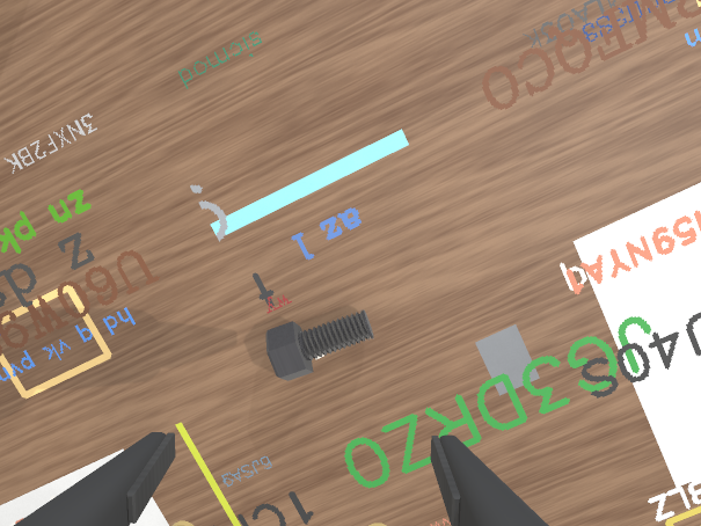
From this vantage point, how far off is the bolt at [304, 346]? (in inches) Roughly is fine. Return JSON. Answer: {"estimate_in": 10}
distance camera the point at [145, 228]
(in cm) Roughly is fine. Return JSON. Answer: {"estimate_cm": 27}
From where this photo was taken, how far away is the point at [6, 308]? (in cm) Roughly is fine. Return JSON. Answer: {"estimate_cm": 28}
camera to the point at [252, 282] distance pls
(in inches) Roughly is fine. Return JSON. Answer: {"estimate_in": 11}
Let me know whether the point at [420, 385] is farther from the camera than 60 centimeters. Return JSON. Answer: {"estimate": false}
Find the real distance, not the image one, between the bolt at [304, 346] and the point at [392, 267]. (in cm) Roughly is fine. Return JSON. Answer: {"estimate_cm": 6}
